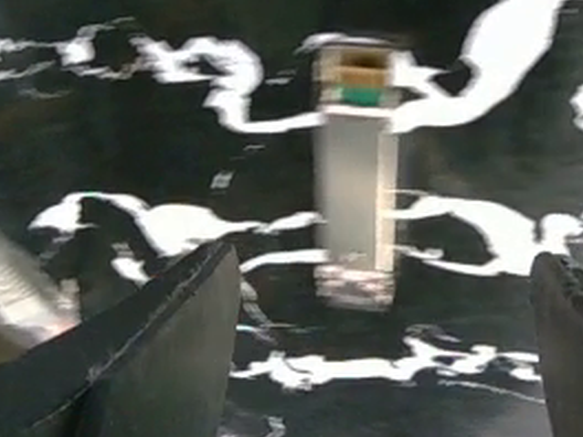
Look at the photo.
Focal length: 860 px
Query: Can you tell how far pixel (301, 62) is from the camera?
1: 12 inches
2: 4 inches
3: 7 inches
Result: 3
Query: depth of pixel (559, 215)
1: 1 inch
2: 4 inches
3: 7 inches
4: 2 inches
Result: 3
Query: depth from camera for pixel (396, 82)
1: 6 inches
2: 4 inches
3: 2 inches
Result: 1
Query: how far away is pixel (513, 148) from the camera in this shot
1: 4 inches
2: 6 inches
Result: 2
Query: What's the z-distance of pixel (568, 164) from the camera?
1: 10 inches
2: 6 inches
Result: 2
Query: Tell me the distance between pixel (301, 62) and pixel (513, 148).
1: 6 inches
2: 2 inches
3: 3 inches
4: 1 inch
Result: 2
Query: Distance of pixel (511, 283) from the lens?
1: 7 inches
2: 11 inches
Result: 1
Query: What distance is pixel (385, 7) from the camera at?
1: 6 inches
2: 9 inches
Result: 1
